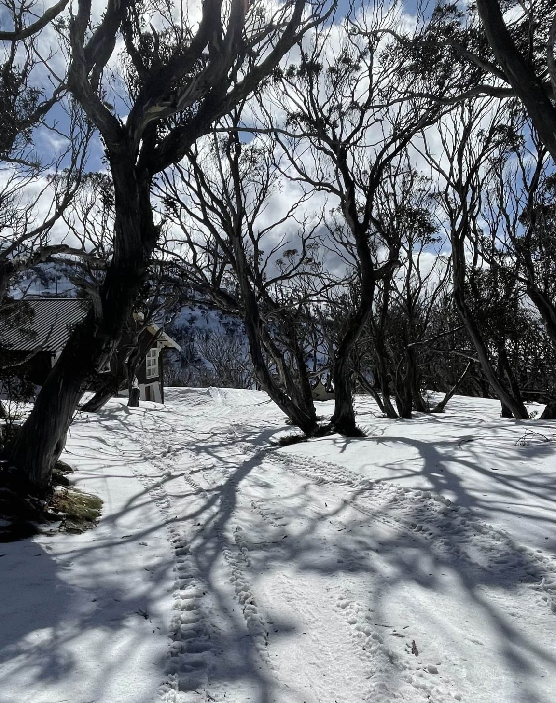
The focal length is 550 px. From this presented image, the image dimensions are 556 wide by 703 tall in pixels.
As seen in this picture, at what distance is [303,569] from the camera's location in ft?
12.8

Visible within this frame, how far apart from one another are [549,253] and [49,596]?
1463 centimetres

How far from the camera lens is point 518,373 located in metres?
27.0

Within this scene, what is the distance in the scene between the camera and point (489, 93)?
6434 millimetres

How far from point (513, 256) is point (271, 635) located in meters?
15.3

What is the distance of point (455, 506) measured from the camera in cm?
523

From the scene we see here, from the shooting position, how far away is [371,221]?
13.0 m

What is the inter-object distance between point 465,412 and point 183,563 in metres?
15.2

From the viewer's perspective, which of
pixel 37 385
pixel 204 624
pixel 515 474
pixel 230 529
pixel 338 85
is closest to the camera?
pixel 204 624

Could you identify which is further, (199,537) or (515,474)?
(515,474)

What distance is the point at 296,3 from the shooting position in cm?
741

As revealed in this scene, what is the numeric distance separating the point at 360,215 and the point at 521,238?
4.74 m

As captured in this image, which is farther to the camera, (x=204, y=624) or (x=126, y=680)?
(x=204, y=624)

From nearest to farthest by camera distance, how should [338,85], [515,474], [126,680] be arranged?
[126,680], [515,474], [338,85]

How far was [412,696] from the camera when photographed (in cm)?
245

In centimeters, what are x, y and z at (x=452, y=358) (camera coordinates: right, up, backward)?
(895, -39, -2979)

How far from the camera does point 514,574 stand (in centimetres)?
367

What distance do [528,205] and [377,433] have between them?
329 inches

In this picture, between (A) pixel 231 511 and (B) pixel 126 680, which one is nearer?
(B) pixel 126 680

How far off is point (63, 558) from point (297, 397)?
349 inches

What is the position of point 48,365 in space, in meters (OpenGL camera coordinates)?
(-11.76, -0.75, -27.02)

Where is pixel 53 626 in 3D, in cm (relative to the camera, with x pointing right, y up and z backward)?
(-124, -151, -287)

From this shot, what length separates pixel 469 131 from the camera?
14449mm
